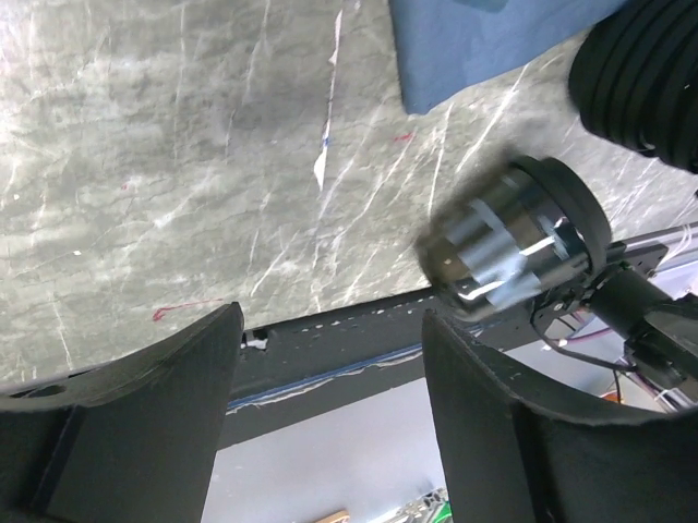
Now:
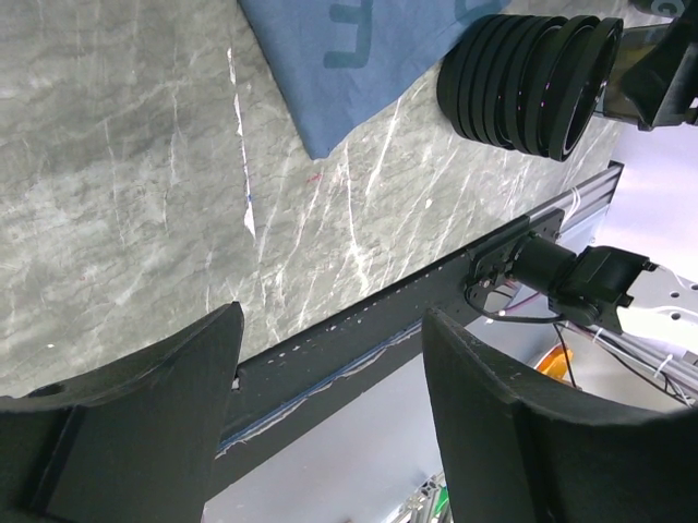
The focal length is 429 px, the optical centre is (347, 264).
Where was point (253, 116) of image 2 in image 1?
[354, 43]
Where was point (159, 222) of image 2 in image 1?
[220, 144]
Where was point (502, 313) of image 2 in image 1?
[563, 342]
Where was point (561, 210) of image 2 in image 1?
[664, 247]
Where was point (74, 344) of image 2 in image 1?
[102, 258]
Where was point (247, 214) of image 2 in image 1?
[318, 159]
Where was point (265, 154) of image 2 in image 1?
[356, 94]
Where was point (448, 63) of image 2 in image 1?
[597, 35]
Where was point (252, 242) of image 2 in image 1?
[317, 194]
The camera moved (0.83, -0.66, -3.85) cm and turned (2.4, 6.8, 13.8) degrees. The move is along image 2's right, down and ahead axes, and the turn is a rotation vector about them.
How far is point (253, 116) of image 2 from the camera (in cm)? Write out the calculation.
In image 1: (354, 43)
Lens distortion: small
Without the rotation = (354, 43) rotated by (-2.4, -6.8, -13.8) degrees = (253, 73)
Parallax in y = 73 - 116 = -43 px
Pixels from centre = 73 - 264 = -191 px
Depth = (focal length × move down - pixels from centre × move ahead) / parallax = (429 × (-0.66) - (-191) × (-3.85)) / (-43) = (-283.14 - 735.35) / (-43) = -1018.49 / (-43) = 23.7 cm
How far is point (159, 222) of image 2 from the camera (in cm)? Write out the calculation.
In image 1: (220, 144)
Lens distortion: small
Without the rotation = (220, 144) rotated by (-2.4, -6.8, -13.8) degrees = (140, 199)
Parallax in y = 199 - 222 = -23 px
Pixels from centre = 199 - 264 = -65 px
Depth = (focal length × move down - pixels from centre × move ahead) / parallax = (429 × (-0.66) - (-65) × (-3.85)) / (-23) = (-283.14 - 250.25) / (-23) = -533.39 / (-23) = 23.2 cm
